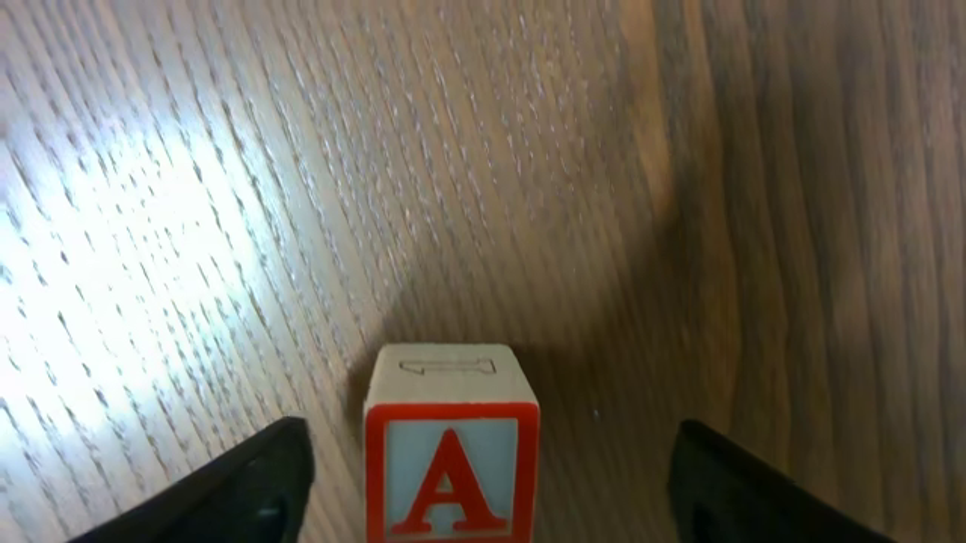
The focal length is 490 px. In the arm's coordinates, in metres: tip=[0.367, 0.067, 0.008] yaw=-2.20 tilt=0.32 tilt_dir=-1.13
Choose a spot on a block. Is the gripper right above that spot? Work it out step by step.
Block: pixel (450, 400)
Where the gripper would land: (482, 445)
Offset right in the picture: about -0.007 m
Offset up in the picture: about 0.015 m
Picture right, in the arm's axes = (cos(yaw), sin(yaw)) = (cos(-2.20), sin(-2.20)) = (-0.589, -0.808)
Picture up, in the arm's axes = (-sin(yaw), cos(yaw)) = (0.808, -0.589)
Move = offset right * picture right + offset up * picture up = -0.007 * (-0.589, -0.808) + 0.015 * (0.808, -0.589) = (0.016, -0.003) m
Goal = tip + move = (0.367, 0.067) + (0.016, -0.003) = (0.383, 0.064) m
Length of the move = sqrt(0.016^2 + (-0.003)^2) = 0.016 m
Lined up (within 0.02 m)? 0.016 < 0.02, so yes
